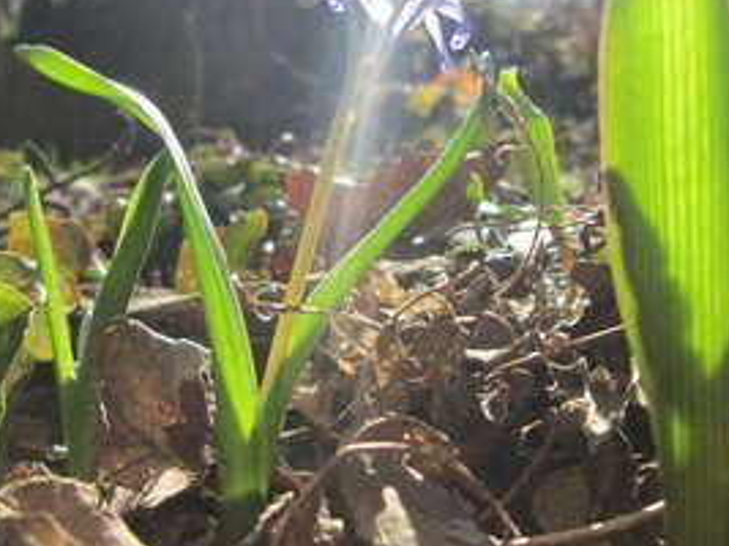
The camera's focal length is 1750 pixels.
- the flower stem seen at (x=315, y=219) vs the young green sprout seen at (x=683, y=200) closest: the young green sprout
